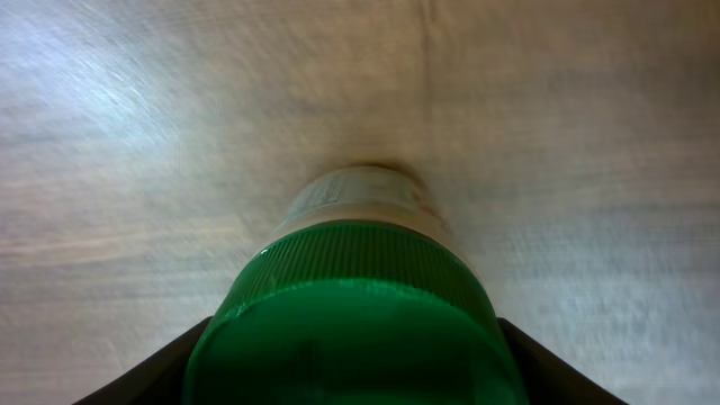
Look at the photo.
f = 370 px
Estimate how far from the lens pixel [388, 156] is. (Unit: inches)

5.3 in

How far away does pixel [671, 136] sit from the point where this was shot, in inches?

5.0 in

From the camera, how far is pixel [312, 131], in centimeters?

13.3 cm

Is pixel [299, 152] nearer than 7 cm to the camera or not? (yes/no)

no

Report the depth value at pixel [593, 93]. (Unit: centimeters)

12.4 cm

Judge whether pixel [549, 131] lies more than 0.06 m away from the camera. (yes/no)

yes

